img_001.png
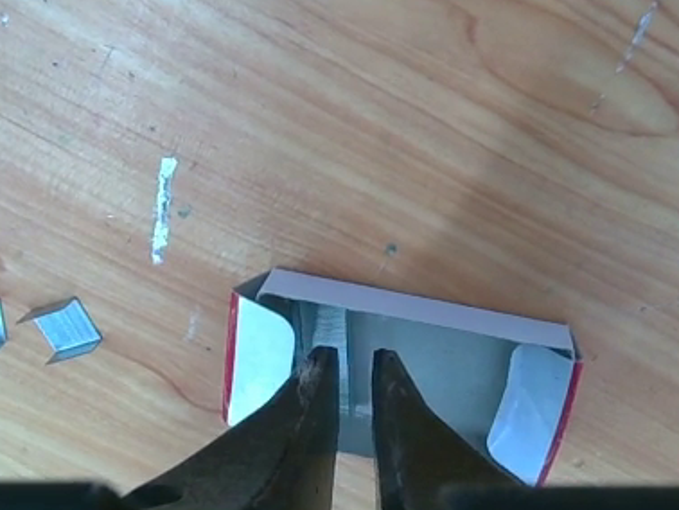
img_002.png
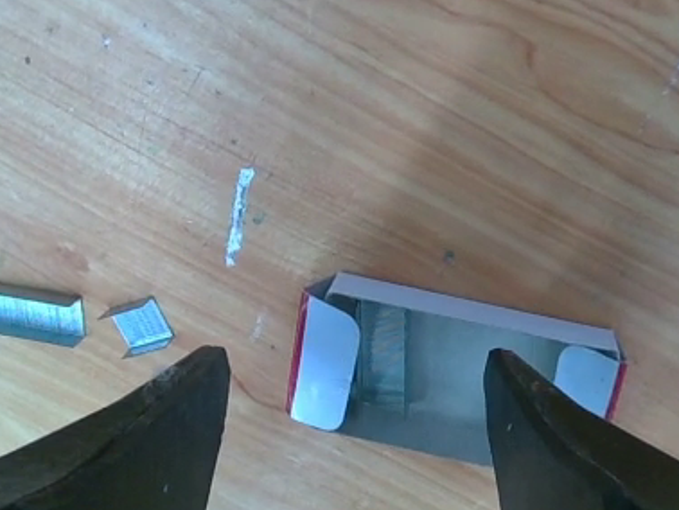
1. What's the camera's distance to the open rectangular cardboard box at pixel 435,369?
The open rectangular cardboard box at pixel 435,369 sits about 6.6 in away.
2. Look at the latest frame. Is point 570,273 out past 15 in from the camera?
no
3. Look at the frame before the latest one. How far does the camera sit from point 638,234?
I'd estimate 5.5 in.
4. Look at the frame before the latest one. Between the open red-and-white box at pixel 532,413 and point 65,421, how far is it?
Somewhere around 4.8 in.
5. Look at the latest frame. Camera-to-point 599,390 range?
I'd estimate 6.0 in.
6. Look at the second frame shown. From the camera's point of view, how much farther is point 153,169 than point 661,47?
Approximately 1.3 in.
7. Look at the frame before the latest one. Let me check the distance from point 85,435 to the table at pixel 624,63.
Just about 6.3 in.
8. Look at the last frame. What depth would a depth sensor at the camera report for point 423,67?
Approximately 5.8 in.
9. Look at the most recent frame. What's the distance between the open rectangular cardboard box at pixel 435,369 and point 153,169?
roughly 3.3 in
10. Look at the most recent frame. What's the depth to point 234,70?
Maybe 6.1 in.
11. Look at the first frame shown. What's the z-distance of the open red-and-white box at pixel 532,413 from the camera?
Close to 5.9 in.
